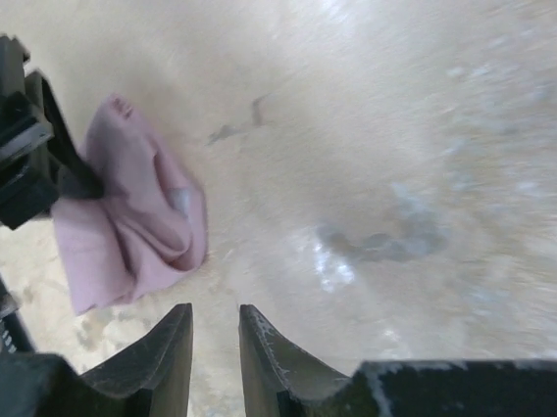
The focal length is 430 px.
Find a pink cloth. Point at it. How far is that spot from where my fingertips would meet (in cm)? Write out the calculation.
Where the fingertips would meet: pixel (212, 311), depth ≈ 14.6 cm
Pink cloth: pixel (132, 233), depth ≈ 23.8 cm
Forward = object depth - fingertip depth = 23.8 - 14.6 = 9.2 cm
Right of the fingertips ≈ -4.6 cm
Down from the fingertips ≈ -2.1 cm
Distance = √(forward² + right² + down²) = √(9.2² + (-4.6)² + (-2.1)²) = 10.5 cm
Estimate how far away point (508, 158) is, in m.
0.158
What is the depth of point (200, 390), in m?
0.250
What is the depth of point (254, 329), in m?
0.109
